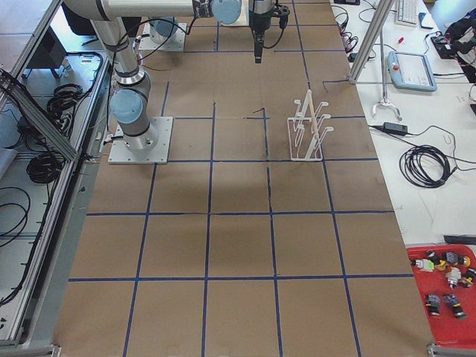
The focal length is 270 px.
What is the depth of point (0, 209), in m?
1.778
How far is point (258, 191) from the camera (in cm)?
111.0
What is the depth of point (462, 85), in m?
1.496
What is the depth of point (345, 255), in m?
0.978
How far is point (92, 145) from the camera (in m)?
2.206
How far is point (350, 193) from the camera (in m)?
1.097
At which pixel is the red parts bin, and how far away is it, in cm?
(445, 274), 100.1 cm
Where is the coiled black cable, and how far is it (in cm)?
(422, 166), 121.7 cm
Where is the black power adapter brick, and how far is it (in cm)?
(394, 128), 133.1 cm
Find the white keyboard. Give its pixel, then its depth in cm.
(407, 15), 176.6 cm
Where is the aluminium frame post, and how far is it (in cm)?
(367, 44), 121.4 cm
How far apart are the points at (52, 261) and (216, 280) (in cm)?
140.7
